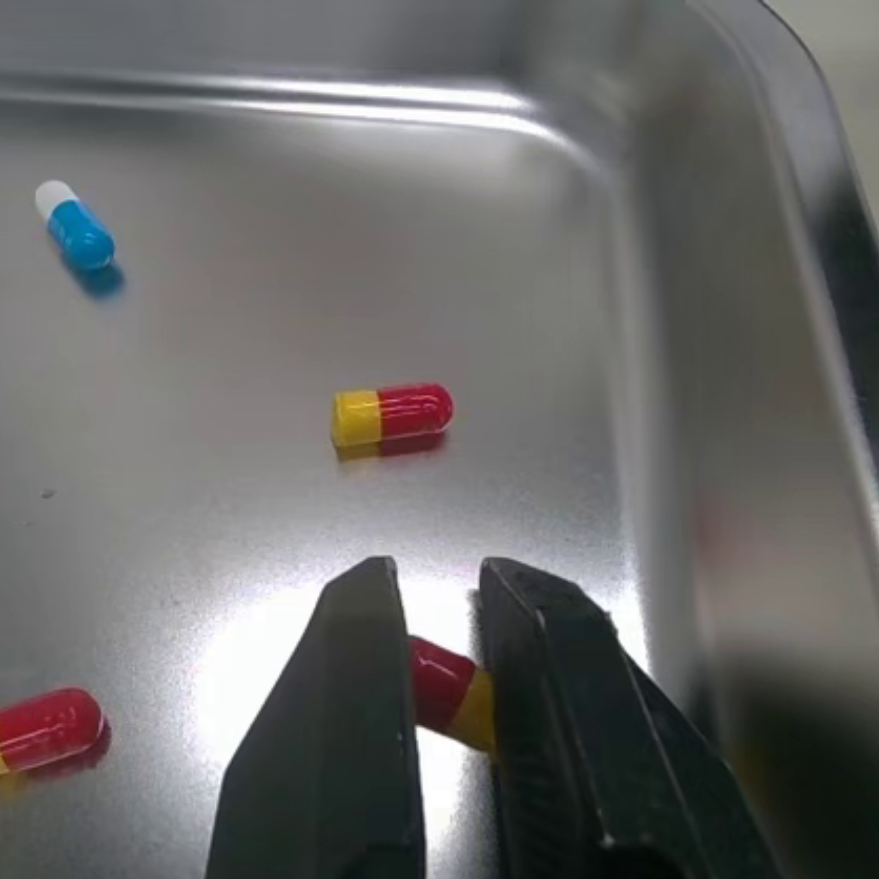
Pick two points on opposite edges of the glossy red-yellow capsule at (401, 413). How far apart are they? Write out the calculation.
True size ≈ 1.7 cm
Endpoints: (333, 421), (452, 408)
Size in the image = sqrt((452 - 333)^2 + (421 - 408)^2) = 120 px
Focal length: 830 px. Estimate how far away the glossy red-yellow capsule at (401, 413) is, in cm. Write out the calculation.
Distance = focal length * true size / size in the image = 830 * 1.7 / 120 = 11.8 cm
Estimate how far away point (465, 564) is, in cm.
10.7
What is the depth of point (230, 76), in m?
0.154
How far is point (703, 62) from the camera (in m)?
0.130
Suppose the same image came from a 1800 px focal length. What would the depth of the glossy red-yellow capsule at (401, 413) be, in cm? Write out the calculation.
Distance = focal length * true size / size in the image = 1800 * 1.7 / 120 = 25.5 cm
